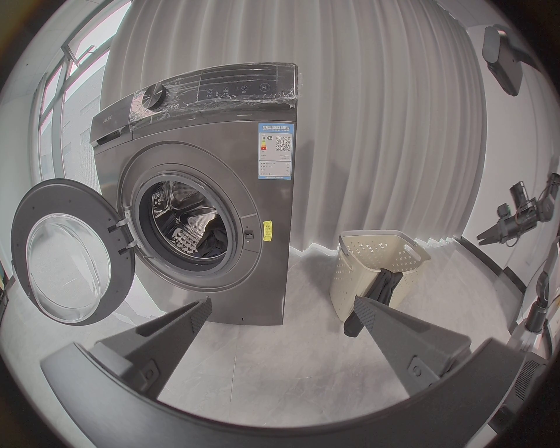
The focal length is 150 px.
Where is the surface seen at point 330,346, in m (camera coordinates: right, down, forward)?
(0.204, 0.496, 0.487)

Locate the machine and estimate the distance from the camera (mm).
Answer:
[204,193], 312 mm

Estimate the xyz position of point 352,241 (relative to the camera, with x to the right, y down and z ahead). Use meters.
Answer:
(0.331, 0.080, 0.646)

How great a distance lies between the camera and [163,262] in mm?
409

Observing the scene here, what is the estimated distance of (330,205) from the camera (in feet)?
3.138

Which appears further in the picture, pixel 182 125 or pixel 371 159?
pixel 371 159

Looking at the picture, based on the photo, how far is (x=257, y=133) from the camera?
0.848 ft

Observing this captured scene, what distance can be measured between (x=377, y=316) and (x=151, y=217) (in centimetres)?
58.6

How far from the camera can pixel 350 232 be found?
2.056ft

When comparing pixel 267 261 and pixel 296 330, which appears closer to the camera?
pixel 267 261

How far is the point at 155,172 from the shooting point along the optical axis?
28.9cm

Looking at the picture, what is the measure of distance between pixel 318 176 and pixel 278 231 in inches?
25.03

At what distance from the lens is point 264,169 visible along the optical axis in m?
0.290

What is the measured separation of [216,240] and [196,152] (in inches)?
14.76

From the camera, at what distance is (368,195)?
34.55 inches

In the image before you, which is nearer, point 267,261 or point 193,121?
point 193,121

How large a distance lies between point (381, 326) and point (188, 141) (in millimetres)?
382

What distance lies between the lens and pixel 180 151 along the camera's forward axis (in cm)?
27.0
